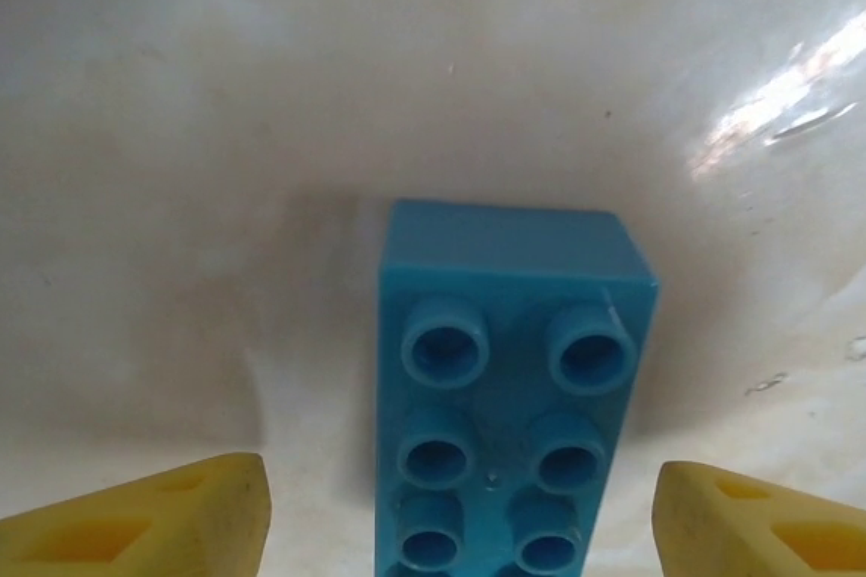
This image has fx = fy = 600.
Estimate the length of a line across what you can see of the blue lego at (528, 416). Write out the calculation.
Physical size ≈ 3.1 cm
Edge pixels: (376, 413), (623, 419)
Size in pixels = sqrt((623 - 376)^2 + (419 - 413)^2) = 247 px
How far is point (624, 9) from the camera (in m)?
0.070
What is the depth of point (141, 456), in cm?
10.3
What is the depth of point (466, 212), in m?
0.078
